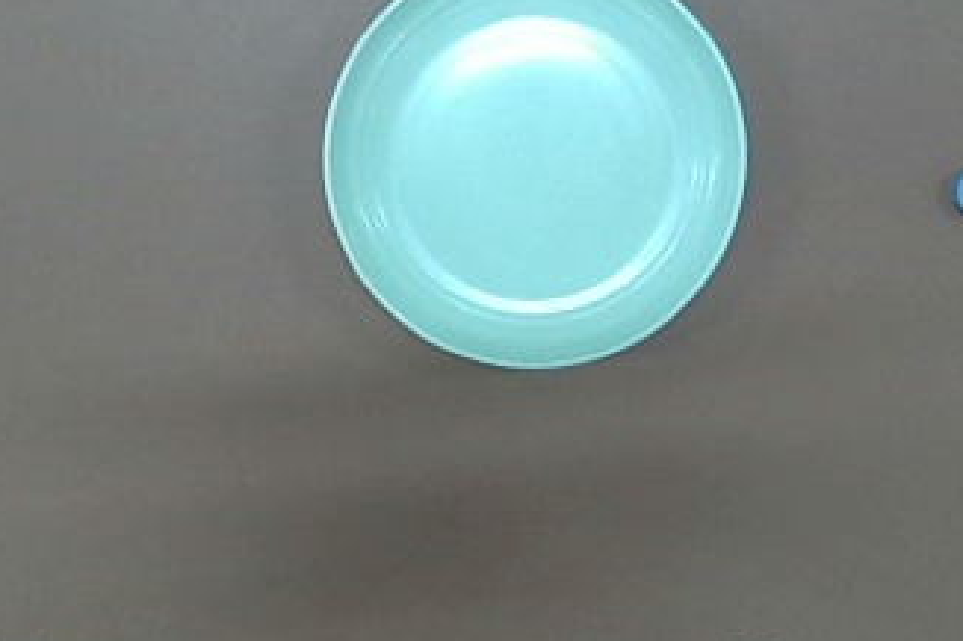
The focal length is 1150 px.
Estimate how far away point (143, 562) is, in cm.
58.5
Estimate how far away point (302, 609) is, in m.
0.587
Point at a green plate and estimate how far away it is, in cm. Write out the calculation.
Pixel: (536, 155)
Endpoints: (386, 306), (684, 7)
Span in the image = sqrt((684 - 386)^2 + (306 - 7)^2) = 422 px
True span: about 19.7 cm
Depth = focal length * true span / span in the image = 1150 * 19.7 / 422 = 53.7 cm
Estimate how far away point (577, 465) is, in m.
0.577
